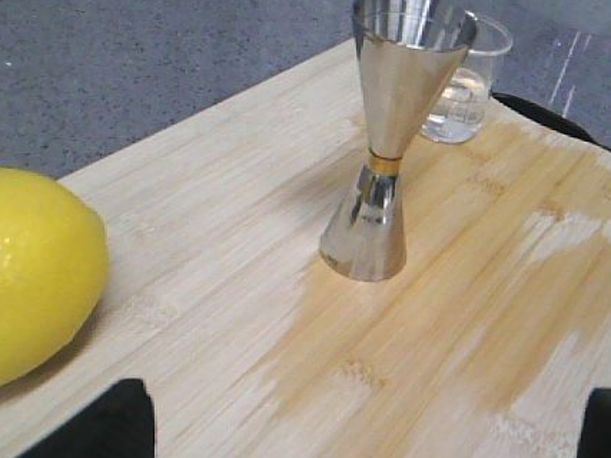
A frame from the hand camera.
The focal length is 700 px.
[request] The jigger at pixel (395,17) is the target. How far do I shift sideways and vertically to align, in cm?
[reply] 1.2 cm right, 5.4 cm up.
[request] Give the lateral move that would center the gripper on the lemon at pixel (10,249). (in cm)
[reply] 10.6 cm left.
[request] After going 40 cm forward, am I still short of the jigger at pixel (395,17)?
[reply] Nope.
